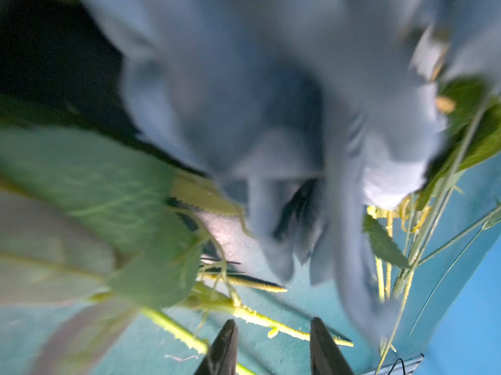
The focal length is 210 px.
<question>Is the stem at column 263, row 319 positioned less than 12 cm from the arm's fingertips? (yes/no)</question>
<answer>Yes</answer>
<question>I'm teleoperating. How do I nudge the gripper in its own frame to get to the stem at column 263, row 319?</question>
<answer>Left: 0.7 cm, then down: 5.8 cm, then forward: 4.3 cm</answer>
